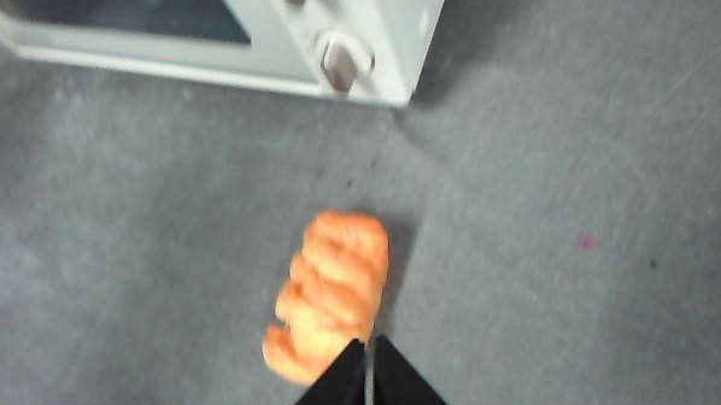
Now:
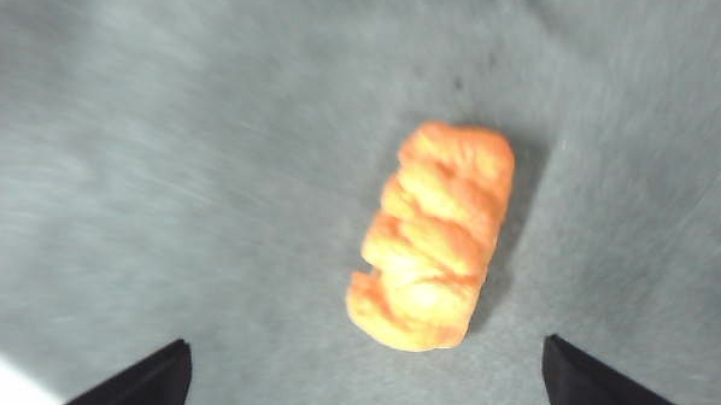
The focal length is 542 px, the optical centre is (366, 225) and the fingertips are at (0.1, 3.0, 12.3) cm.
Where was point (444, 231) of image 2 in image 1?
[336, 291]
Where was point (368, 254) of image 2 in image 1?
[279, 312]
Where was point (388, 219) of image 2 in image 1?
[295, 285]
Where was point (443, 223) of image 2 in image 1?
[335, 285]
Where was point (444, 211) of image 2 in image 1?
[335, 276]
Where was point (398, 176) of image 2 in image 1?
[302, 252]
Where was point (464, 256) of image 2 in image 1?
[351, 308]
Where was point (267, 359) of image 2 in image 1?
out of view
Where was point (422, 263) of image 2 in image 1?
[319, 316]
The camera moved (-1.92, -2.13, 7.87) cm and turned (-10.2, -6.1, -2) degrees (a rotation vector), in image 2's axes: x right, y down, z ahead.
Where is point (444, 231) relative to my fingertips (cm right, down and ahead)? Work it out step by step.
Match in image 1: (336, 291)
Lens distortion: small
Without the rotation = (336, 291) rotated by (10.2, 6.1, 2) degrees = (393, 194)
Disparity in x = 393 - 444 = -51 px
Pixels from centre = 393 - 366 = 27 px
Depth = (focal length * move right - pixels from centre * move ahead) / disparity = (542 * (-1.92) - 27 * 7.87) / (-51) = (-1040.64 - 212.49) / (-51) = -1253.13 / (-51) = 24.6 cm
Right of the camera = (x - centre x) * depth / focal length = (444 - 366) * 24.6 / 542 = 3.5 cm
Down from the camera = (y - centre y) * depth / focal length = (231 - 225) * 24.6 / 542 = 0.3 cm
From the fingertips = (right, down, depth) - fingertips = (3.5, 0.3, 24.6) - (0.1, 3.0, 12.3) = (3.4, -2.7, 12.3) cm
Is that point where the fingertips would close? no
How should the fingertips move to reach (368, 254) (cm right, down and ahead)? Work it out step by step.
Match in image 1: (279, 312)
Lens distortion: small
Without the rotation = (279, 312) rotated by (10.2, 6.1, 2) degrees = (337, 212)
Disparity in y = 212 - 254 = -42 px
Pixels from centre = 212 - 225 = -13 px
Depth = (focal length * move down - pixels from centre * move ahead) / disparity = (542 * (-2.13) - (-13) * 7.87) / (-42) = (-1154.46 - (-102.31)) / (-42) = -1052.15 / (-42) = 25.1 cm
Right of the camera = (x - centre x) * depth / focal length = (368 - 366) * 25.1 / 542 = 0.1 cm
Down from the camera = (y - centre y) * depth / focal length = (254 - 225) * 25.1 / 542 = 1.3 cm
From the fingertips = (right, down, depth) - fingertips = (0.1, 1.3, 25.1) - (0.1, 3.0, 12.3) = (0.0, -1.7, 12.8) cm
Is that point where the fingertips would close? no
